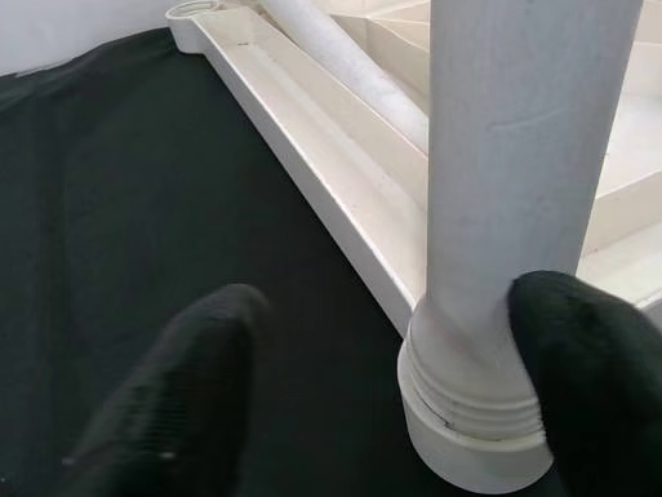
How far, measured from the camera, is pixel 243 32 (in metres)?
0.451

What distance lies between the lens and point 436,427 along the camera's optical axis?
0.136m

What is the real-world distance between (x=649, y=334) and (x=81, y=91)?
49.6 cm

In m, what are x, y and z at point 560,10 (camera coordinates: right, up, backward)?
(0.034, 0.035, -0.076)

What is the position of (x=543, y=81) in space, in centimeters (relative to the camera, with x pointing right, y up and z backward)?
(3.4, 2.7, -8.2)

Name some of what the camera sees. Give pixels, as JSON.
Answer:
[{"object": "loose white plastic leg", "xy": [324, 39]}]

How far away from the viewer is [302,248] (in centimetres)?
25.2

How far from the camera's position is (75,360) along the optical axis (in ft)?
0.740

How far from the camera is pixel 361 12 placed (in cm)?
44.0

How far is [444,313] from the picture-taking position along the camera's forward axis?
0.389 feet

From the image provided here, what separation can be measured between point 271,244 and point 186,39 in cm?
28.5

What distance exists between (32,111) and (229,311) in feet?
1.457

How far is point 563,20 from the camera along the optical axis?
0.077 m

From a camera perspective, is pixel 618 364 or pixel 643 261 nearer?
pixel 618 364

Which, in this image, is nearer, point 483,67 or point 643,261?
point 483,67

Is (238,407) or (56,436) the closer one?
(238,407)

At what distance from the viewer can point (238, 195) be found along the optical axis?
0.298 m

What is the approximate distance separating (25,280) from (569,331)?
0.273 metres
